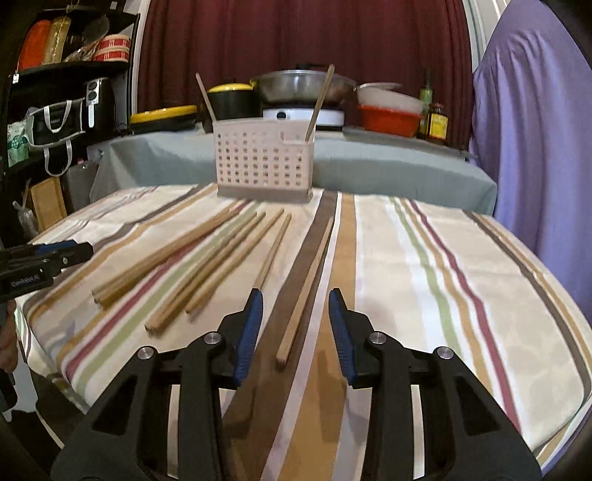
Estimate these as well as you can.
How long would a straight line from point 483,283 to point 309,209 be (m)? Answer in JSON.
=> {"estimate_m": 0.281}
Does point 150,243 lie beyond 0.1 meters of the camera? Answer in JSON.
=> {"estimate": true}
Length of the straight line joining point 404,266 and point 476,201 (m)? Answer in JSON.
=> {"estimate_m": 0.430}
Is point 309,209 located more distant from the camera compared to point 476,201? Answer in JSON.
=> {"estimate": false}
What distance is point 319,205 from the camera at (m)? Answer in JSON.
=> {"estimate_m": 0.389}
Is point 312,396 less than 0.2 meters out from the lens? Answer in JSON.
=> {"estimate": true}
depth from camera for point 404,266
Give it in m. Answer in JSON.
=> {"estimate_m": 0.227}
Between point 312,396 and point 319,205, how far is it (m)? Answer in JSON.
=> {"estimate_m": 0.318}
